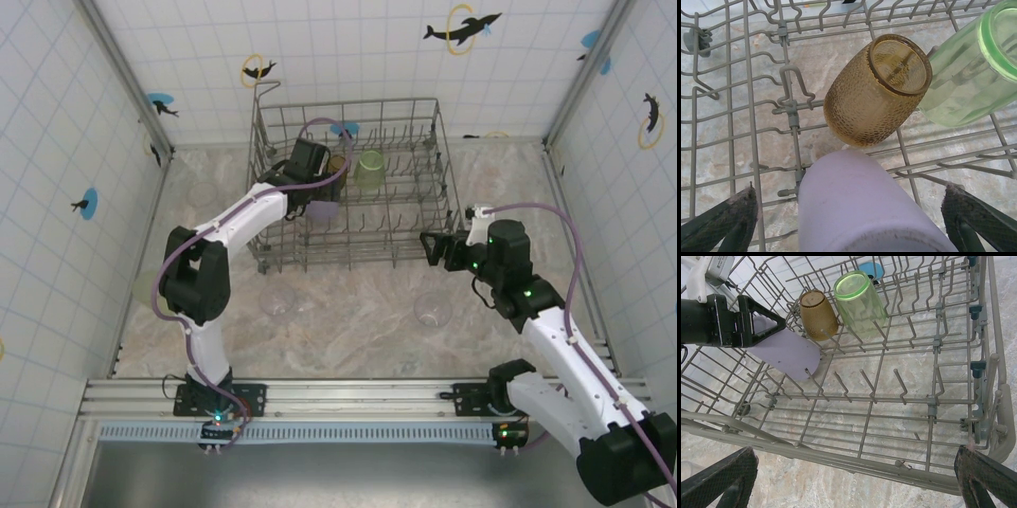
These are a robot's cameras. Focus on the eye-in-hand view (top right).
Along the gripper's pointing direction, how far is the fingertip plane from the pale green cup @ (967, 79)? 8.6 cm.
From the wrist camera view, is the pale green cup @ (967, 79) on the gripper's left side? Reply YES or NO. NO.
I need to know whether the amber cup @ (877, 89) is less than 13 cm from the hand's fingertips. Reply YES or NO. YES.
To aim at the lilac cup @ (859, 205), where should the TCP go, across and up or down? Right: 0.4 cm; down: 0.2 cm.
